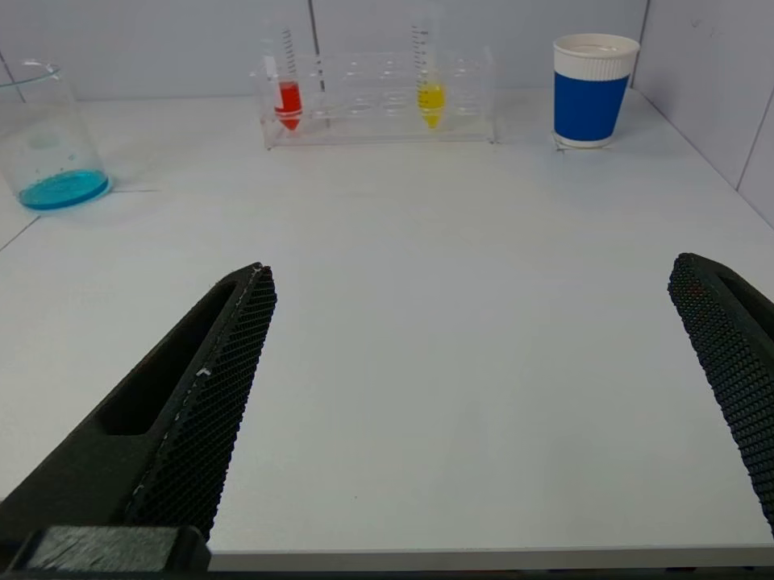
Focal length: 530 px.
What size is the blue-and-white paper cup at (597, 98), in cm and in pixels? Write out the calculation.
True span: about 10.8 cm
Edge pixels: (597, 34), (597, 147)
Apparent span = 147 - 34 = 113 px
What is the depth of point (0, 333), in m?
0.320
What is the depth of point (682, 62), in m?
0.536
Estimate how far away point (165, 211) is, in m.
0.436
